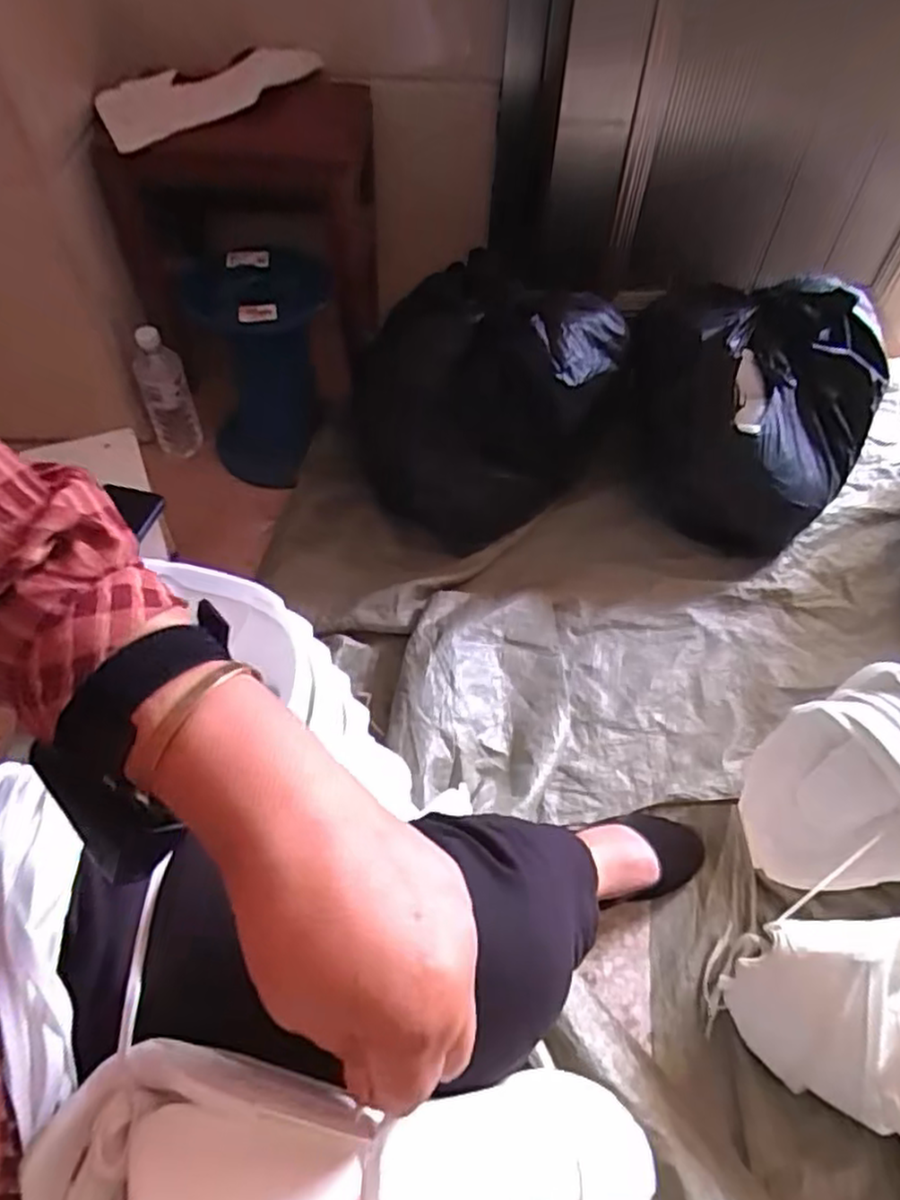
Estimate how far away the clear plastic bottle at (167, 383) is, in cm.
105.1
